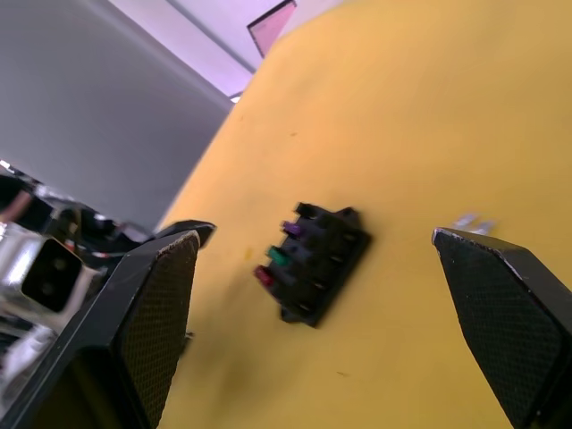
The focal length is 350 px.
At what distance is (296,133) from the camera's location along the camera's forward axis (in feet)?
1.174

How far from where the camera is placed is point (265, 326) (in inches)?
9.34

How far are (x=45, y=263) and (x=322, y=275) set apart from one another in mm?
179

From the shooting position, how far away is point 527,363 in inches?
2.53

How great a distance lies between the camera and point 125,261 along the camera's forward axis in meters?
0.072

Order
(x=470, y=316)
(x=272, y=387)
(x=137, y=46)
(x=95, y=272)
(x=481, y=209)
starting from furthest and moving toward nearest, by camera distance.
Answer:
(x=137, y=46) > (x=95, y=272) > (x=272, y=387) > (x=481, y=209) > (x=470, y=316)

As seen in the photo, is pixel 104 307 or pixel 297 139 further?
pixel 297 139

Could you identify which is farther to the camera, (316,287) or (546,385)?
(316,287)

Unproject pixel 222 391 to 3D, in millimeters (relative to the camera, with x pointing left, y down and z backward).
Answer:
(44, 122, -233)

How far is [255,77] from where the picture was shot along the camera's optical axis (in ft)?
1.971

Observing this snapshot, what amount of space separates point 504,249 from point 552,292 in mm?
12

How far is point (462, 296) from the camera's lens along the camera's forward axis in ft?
0.288

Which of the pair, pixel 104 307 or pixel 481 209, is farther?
pixel 481 209

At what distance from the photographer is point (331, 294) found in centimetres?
20.6

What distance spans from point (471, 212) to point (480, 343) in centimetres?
9.9

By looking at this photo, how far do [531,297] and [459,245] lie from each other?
26 mm

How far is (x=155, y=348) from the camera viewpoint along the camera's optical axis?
0.226 ft

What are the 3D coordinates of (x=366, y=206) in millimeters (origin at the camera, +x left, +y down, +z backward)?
(-50, -2, -224)

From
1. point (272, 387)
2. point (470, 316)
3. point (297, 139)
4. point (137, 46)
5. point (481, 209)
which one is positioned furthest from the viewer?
point (137, 46)

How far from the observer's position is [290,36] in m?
0.573

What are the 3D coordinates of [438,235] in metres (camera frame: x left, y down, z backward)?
(-0.042, 0.008, -0.099)

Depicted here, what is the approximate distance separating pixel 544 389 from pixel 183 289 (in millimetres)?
76
